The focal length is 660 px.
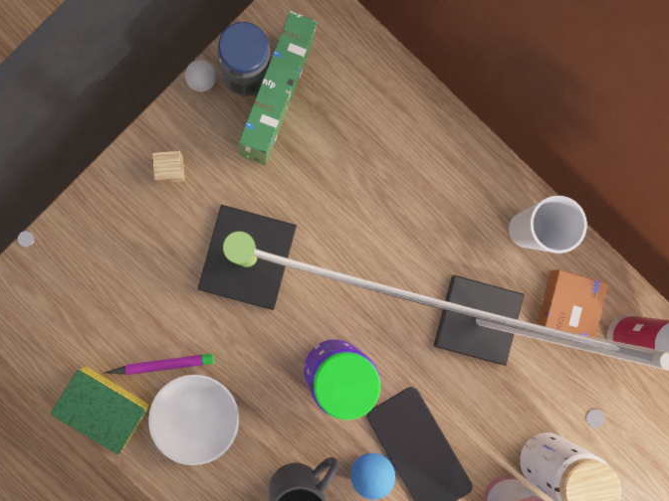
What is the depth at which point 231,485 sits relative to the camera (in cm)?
85.0

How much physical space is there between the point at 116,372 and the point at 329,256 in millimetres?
313

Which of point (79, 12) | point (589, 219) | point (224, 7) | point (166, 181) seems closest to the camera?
point (79, 12)

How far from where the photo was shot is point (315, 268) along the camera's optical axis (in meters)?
0.547

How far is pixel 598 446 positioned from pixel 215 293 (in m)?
0.552

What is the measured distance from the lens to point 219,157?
0.862 m

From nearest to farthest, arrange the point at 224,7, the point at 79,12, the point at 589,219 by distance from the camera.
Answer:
the point at 79,12
the point at 224,7
the point at 589,219

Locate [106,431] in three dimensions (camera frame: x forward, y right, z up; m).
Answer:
(0.798, -0.283, -0.225)

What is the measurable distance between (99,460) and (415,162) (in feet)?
3.373

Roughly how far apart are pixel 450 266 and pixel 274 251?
0.779ft

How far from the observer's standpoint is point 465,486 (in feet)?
2.874

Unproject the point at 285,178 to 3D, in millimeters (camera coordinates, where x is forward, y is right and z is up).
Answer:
(871, -66, 96)

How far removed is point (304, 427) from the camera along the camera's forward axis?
0.863 m

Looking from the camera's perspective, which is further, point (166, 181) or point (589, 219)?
point (589, 219)

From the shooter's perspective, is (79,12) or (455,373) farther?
(455,373)

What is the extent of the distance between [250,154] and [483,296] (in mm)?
357

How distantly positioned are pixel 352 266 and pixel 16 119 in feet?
1.494

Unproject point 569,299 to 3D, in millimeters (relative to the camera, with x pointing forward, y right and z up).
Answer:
(879, 306, -64)

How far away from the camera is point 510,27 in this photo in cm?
84.5

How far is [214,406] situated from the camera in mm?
847

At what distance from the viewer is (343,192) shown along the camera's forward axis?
0.879 meters

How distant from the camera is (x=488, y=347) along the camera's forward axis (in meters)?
0.879

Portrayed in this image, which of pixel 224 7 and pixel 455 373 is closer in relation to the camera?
pixel 455 373
